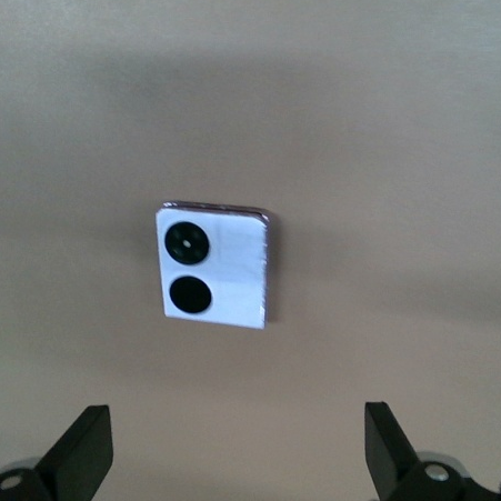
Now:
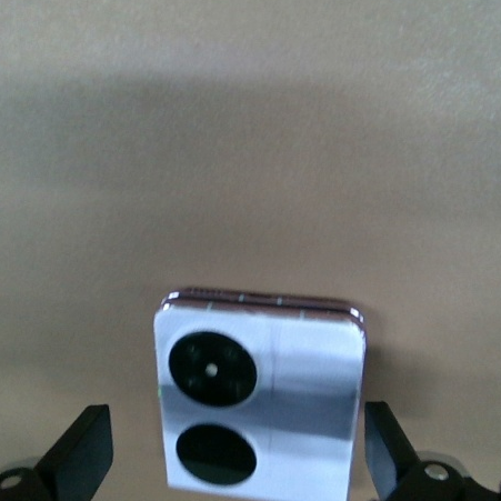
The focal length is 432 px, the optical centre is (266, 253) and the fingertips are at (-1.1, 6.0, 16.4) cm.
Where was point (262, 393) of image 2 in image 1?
[213, 257]
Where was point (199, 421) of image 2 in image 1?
[180, 274]
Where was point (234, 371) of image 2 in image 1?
[198, 244]
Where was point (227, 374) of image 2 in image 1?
[194, 246]
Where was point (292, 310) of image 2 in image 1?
[228, 211]
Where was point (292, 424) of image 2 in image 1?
[230, 274]
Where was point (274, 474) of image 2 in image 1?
[222, 305]
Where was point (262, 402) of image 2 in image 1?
[213, 262]
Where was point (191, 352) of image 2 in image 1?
[175, 234]
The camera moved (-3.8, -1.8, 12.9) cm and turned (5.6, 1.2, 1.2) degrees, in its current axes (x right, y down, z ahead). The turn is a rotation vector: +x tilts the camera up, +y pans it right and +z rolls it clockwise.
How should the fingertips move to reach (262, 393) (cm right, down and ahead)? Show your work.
In image 1: (213, 257)
Lens distortion: small
With the camera's turn undone = (213, 257) rotated by (-5.6, -1.2, -1.2) degrees = (204, 301)
Disparity in y = 301 − 393 = -92 px
Pixels from centre = 301 − 253 = 48 px
Depth = (focal length × move down − pixels from centre × move ahead) / disparity = (432 × (-1.8) − 48 × 12.9) / (-92) = (-777.6 − 619.2) / (-92) = -1396.8 / (-92) = 15.2 cm
Right of the camera = (x − centre x) × depth / focal length = (262 − 266) × 15.2 / 432 = -0.1 cm
Down from the camera = (y − centre y) × depth / focal length = (393 − 253) × 15.2 / 432 = 4.9 cm
From the fingertips = (right, down, depth) − fingertips = (-0.1, 4.9, 15.2) − (-1.1, 6.0, 16.4) = (1.0, -1.1, -1.2) cm
Between the fingers? maybe
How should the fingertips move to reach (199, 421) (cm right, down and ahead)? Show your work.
In image 1: (180, 274)
Lens distortion: small
With the camera's turn undone = (180, 274) rotated by (-5.6, -1.2, -1.2) degrees = (171, 319)
Disparity in y = 319 − 421 = -102 px
Pixels from centre = 319 − 253 = 66 px
Depth = (focal length × move down − pixels from centre × move ahead) / disparity = (432 × (-1.8) − 66 × 12.9) / (-102) = (-777.6 − 851.4) / (-102) = -1629 / (-102) = 16.0 cm
Right of the camera = (x − centre x) × depth / focal length = (199 − 266) × 16.0 / 432 = -2.5 cm
Down from the camera = (y − centre y) × depth / focal length = (421 − 253) × 16.0 / 432 = 6.2 cm
From the fingertips = (right, down, depth) − fingertips = (-2.5, 6.2, 16.0) − (-1.1, 6.0, 16.4) = (-1.4, 0.2, -0.4) cm
Between the fingers? yes
